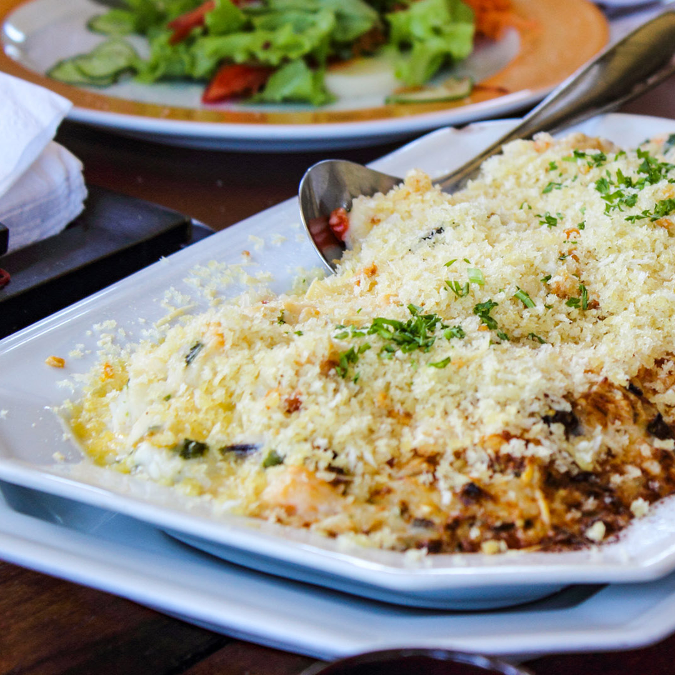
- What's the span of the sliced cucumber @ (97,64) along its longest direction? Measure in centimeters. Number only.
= 4.5
